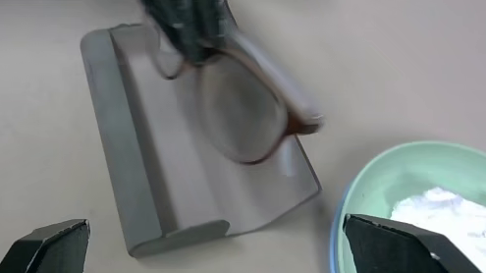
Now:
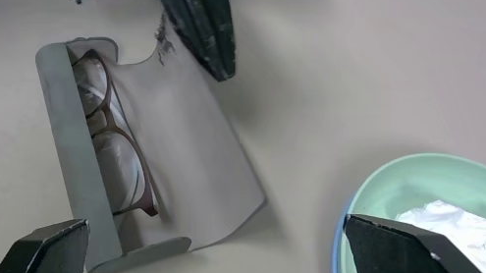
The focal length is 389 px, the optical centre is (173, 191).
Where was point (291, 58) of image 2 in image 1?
[291, 46]
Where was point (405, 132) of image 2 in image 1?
[405, 120]
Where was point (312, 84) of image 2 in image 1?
[312, 73]
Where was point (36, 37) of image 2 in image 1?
[35, 25]
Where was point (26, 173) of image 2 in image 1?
[24, 159]
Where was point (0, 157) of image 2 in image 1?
out of view
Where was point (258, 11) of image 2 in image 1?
out of view
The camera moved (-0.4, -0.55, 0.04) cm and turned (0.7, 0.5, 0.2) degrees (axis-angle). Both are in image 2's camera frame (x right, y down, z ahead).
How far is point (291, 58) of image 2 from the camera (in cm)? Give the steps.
In image 1: (291, 46)
Lens distortion: small
Without the rotation = (291, 46) rotated by (-0.7, -0.5, -0.2) degrees = (286, 51)
Shift in y = 51 - 58 = -7 px, too small to triangulate
Depth ~ 32.7 cm
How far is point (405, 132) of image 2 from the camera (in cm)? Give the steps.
In image 1: (405, 120)
Lens distortion: small
Without the rotation = (405, 120) rotated by (-0.7, -0.5, -0.2) degrees = (400, 124)
Shift in y = 124 - 132 = -8 px, too small to triangulate
Depth ~ 31.3 cm
